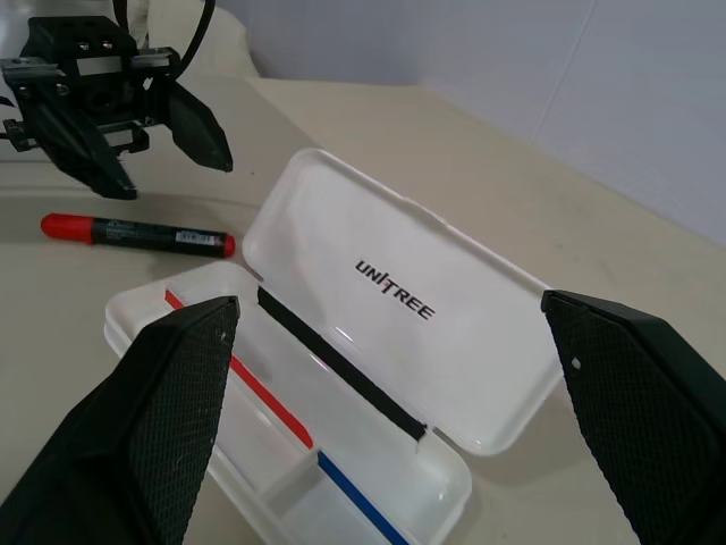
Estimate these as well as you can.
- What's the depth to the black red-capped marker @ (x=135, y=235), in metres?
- 0.32 metres.
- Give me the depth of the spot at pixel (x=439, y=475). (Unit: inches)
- 9 inches.
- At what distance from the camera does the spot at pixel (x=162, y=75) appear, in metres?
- 0.25 metres.
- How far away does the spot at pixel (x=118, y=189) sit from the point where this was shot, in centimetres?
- 20 centimetres.
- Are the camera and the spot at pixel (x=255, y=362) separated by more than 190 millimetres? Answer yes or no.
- Yes.
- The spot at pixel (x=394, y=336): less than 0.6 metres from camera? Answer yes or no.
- Yes.
